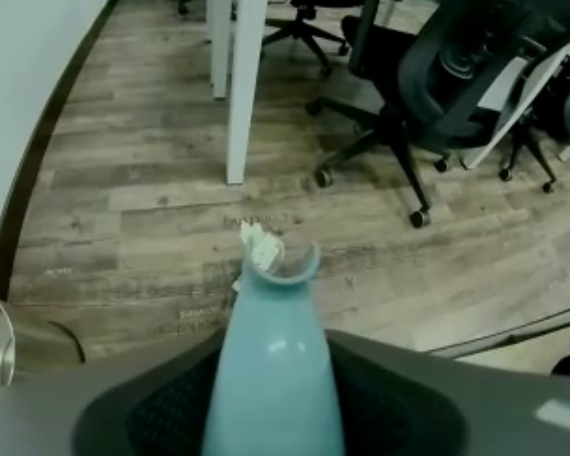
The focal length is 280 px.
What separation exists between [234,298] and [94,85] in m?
1.147

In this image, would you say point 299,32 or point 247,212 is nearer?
point 247,212

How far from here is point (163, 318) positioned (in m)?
0.654

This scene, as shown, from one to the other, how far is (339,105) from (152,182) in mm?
771

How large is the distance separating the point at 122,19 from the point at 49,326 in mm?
1918

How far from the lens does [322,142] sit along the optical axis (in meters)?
1.087

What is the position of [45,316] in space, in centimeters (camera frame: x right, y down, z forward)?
(-60.7, 25.0, 57.1)

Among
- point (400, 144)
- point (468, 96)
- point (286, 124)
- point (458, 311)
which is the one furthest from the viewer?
point (286, 124)

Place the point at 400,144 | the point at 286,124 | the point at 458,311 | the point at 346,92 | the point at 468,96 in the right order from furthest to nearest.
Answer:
the point at 346,92 > the point at 286,124 > the point at 400,144 > the point at 458,311 > the point at 468,96

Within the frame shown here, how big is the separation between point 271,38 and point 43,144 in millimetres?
1217

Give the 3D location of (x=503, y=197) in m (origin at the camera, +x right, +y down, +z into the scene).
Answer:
(1.066, -0.121, 1.180)

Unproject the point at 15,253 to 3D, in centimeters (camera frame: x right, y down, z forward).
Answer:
(-77.6, 10.0, 61.2)

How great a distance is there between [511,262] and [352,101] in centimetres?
101.9

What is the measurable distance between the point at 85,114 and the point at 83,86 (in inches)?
9.10

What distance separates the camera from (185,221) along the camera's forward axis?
795 mm

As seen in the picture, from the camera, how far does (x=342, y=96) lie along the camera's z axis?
1302 mm

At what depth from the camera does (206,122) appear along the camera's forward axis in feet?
3.325

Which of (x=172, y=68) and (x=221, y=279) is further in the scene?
(x=172, y=68)

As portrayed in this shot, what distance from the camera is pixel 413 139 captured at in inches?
29.40

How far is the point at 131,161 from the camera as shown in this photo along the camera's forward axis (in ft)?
2.798

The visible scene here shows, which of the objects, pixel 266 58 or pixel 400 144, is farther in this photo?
pixel 266 58

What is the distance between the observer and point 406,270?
87.5 centimetres

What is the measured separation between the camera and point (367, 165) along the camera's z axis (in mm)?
1076
